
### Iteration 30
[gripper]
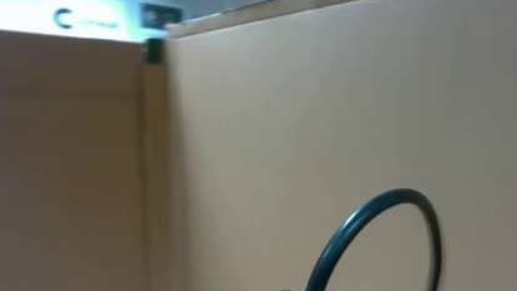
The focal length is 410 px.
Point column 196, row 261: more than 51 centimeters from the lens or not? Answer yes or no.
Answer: Yes.
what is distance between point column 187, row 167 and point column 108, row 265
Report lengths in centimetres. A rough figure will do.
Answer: 29 centimeters.
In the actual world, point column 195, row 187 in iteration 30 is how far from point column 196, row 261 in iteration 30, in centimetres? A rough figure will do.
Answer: 19 centimeters.

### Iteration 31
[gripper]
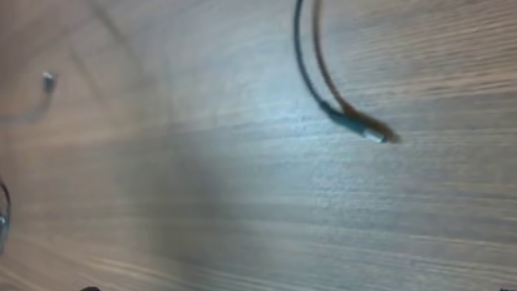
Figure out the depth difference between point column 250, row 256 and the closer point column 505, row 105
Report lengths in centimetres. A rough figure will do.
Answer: 13 centimeters.
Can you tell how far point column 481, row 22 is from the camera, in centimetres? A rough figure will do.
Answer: 22 centimeters.
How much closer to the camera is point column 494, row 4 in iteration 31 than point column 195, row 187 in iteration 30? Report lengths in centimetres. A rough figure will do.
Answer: 82 centimeters.
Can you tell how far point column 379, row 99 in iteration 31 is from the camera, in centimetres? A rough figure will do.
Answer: 26 centimeters.
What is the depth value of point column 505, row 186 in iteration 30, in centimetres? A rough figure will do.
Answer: 45 centimeters.
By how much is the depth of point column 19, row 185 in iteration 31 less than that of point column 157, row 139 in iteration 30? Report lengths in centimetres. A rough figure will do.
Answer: 43 centimeters.
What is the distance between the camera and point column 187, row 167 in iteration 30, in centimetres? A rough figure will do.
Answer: 105 centimeters.
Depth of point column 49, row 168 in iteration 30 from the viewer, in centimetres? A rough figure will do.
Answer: 94 centimeters.
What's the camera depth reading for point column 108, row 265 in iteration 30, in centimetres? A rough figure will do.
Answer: 100 centimeters.
